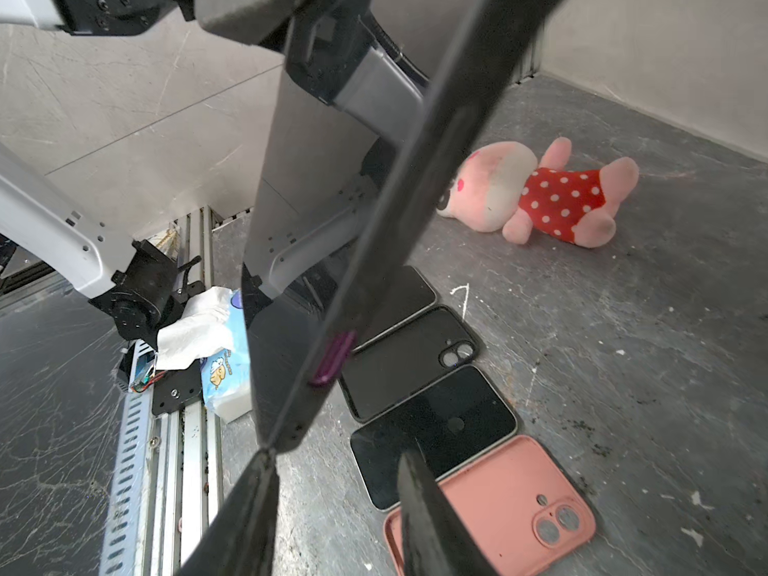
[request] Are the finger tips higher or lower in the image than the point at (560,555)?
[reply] The finger tips are higher in the image.
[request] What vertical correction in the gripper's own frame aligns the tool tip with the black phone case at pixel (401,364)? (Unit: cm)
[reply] Move the gripper 17.1 centimetres down.
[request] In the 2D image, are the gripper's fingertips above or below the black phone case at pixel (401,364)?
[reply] The gripper's fingertips appear below the black phone case at pixel (401,364) in the 2D image.
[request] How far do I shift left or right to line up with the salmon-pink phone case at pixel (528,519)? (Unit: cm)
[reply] Roughly 14.6 centimetres right.
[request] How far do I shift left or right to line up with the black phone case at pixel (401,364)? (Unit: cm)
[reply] Roughly 6.4 centimetres right.
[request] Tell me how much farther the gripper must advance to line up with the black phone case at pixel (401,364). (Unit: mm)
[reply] Roughly 234 millimetres.
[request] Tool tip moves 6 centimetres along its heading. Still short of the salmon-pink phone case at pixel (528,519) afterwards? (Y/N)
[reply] Y
